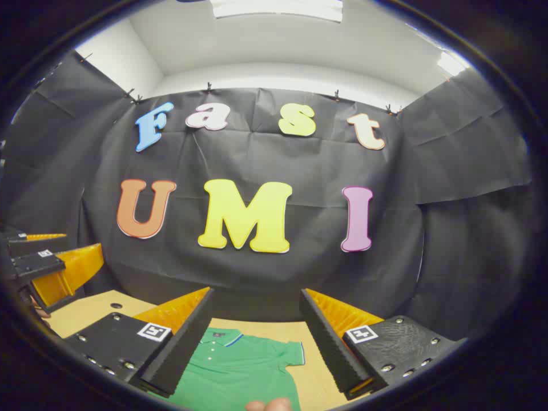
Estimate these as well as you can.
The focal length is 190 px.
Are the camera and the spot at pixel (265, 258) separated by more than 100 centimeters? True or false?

false

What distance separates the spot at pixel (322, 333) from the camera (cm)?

7.7

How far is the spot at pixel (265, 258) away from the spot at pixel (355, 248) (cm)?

38.5

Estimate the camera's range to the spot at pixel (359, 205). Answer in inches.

30.2

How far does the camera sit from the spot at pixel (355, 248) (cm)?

70.5

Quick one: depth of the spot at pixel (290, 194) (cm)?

75.9

